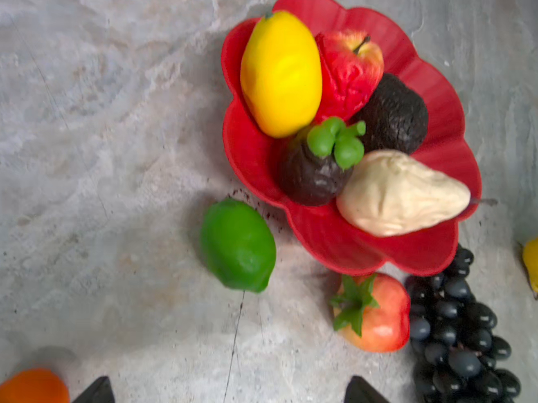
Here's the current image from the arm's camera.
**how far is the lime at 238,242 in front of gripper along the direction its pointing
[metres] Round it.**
0.10 m

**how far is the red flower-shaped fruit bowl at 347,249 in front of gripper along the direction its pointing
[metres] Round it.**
0.12 m

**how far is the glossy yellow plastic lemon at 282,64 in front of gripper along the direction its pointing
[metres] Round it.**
0.16 m

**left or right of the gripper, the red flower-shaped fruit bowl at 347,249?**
Right

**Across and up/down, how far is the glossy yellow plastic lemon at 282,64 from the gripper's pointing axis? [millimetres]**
Right by 40 mm and up by 99 mm

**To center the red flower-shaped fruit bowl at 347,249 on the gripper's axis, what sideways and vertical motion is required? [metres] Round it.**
Right by 0.10 m and down by 0.02 m

